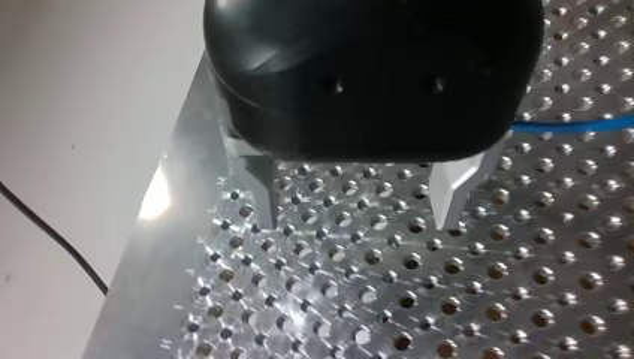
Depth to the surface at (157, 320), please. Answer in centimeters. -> about 25.1 cm
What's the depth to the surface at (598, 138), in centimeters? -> about 23.7 cm
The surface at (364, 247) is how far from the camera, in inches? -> about 9.5 in
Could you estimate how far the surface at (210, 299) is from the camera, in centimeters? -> about 25.0 cm
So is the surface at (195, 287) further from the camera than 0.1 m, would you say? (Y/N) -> Y
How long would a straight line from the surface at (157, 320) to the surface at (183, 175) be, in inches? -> about 3.6 in
